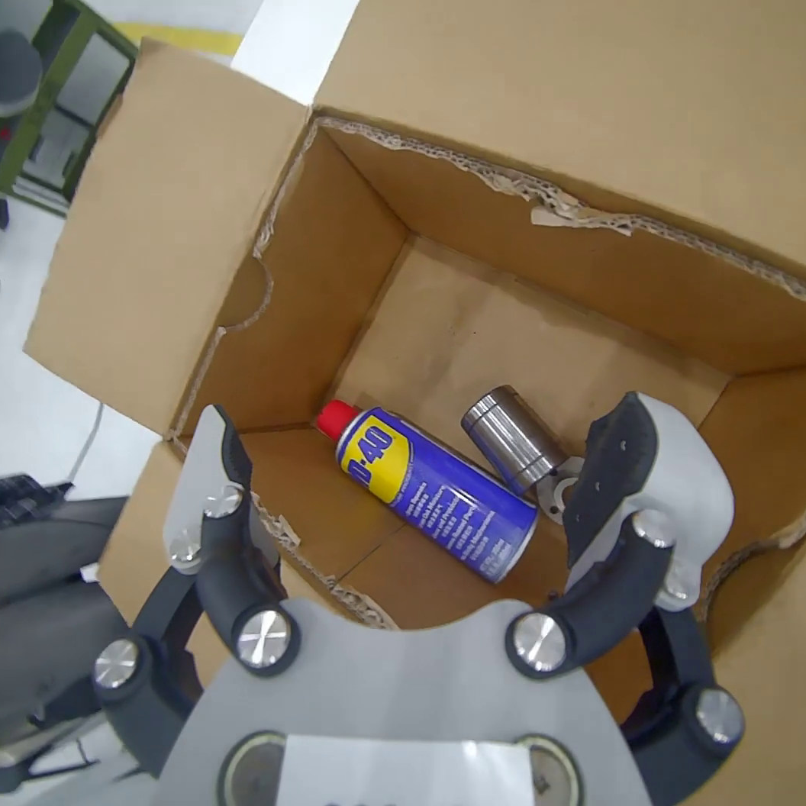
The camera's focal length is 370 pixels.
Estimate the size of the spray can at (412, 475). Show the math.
Physical span ≈ 19.1 cm
Opposite edges: (321, 412), (523, 551)
Apparent span = √((523 - 321)² + (551 - 412)²) = 245 px
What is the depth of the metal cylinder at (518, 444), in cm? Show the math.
Physical span ≈ 6.8 cm
Opposite edges: (481, 397), (543, 476)
Apparent span = √((543 - 481)² + (476 - 397)²) = 100 px
Distance = focal length · physical span / apparent span = 370 · 6.8 / 100 = 25.2 cm
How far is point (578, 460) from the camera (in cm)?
27.4
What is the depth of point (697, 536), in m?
0.070
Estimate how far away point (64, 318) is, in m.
0.229
